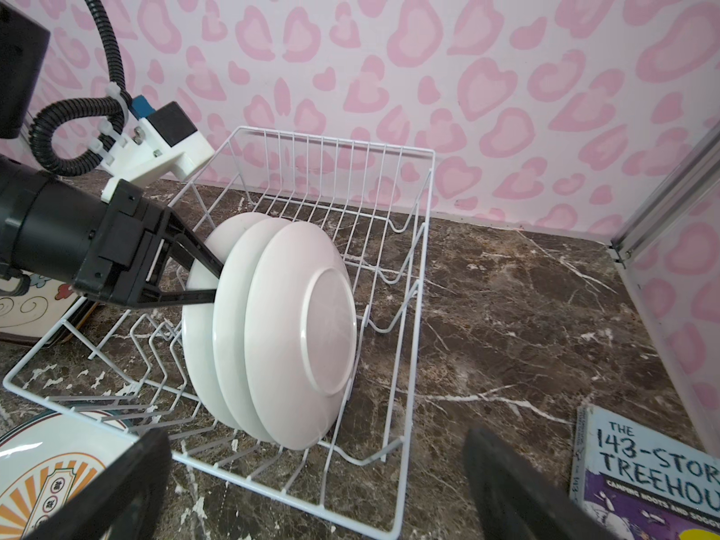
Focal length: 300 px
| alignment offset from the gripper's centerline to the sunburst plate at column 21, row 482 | Left by 11.3 inches; down by 8.7 inches. |
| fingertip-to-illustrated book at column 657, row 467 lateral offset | Right by 12.6 inches. |
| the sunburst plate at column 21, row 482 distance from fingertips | 15.0 inches. |
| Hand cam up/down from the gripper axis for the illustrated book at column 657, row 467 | Down. |
